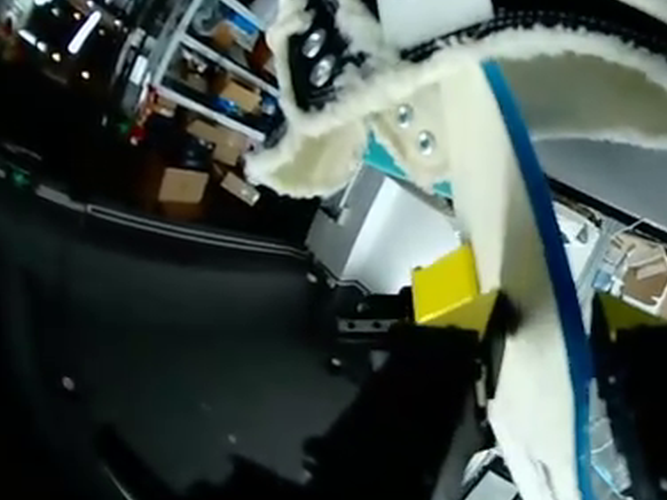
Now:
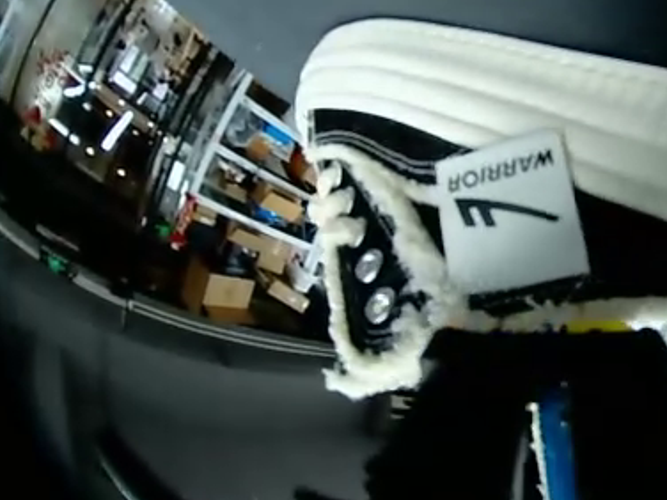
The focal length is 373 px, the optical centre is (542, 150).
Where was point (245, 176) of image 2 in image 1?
[207, 65]
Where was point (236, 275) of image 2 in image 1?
[191, 168]
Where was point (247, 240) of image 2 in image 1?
[204, 131]
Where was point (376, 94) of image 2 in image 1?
out of view
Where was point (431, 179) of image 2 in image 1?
out of view
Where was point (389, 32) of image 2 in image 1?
out of view
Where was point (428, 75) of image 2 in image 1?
out of view
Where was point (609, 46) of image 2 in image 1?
out of view
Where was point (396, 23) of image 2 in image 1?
out of view
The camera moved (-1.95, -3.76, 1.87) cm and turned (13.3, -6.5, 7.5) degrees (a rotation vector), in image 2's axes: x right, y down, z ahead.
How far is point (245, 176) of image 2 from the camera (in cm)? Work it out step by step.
In image 1: (207, 65)
Lens distortion: too large to triangulate
Depth by eye ≈ 203.4 cm
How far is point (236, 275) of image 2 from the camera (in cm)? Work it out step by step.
In image 1: (191, 168)
Lens distortion: too large to triangulate
Depth by eye ≈ 210.6 cm
